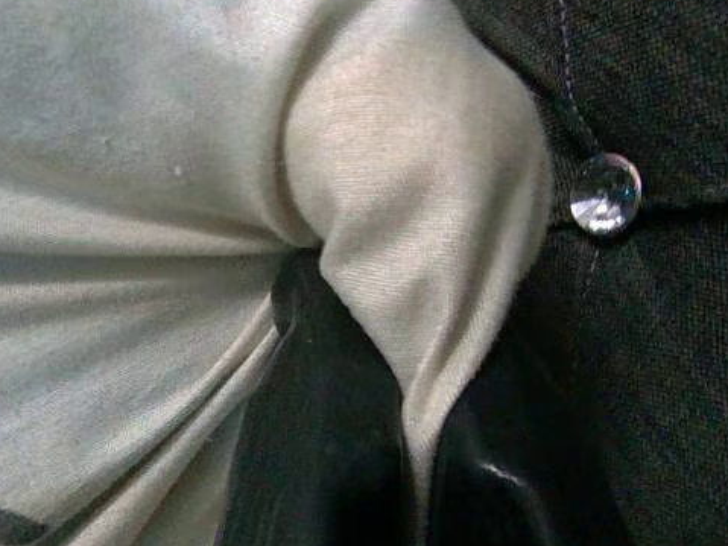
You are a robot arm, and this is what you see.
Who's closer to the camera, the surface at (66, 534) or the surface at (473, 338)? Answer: surface at (473, 338)
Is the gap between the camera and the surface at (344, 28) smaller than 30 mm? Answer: No.
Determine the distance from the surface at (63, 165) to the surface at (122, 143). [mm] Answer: 10
